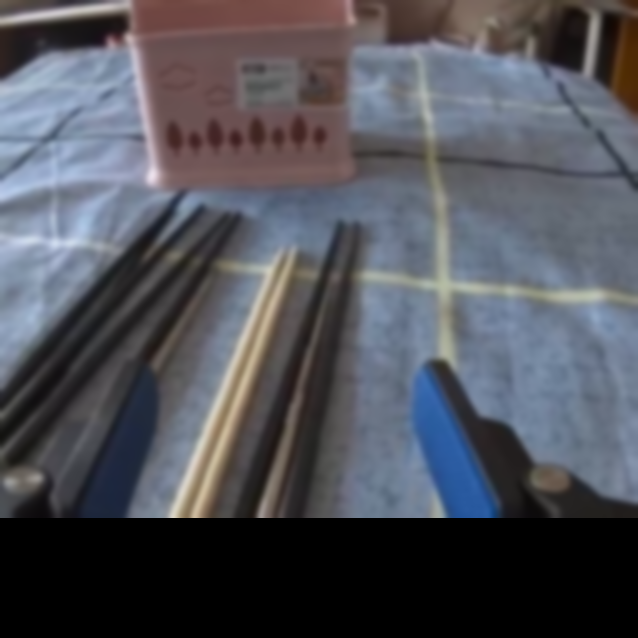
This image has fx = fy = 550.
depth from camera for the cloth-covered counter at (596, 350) 23.4 centimetres.
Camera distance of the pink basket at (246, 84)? 33.0 centimetres.
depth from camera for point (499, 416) 20.7 centimetres.
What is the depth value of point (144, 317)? 25.8 centimetres.
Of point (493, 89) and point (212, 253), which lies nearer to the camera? Point (212, 253).
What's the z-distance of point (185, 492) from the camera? 18.0 centimetres.
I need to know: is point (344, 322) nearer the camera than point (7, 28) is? Yes.
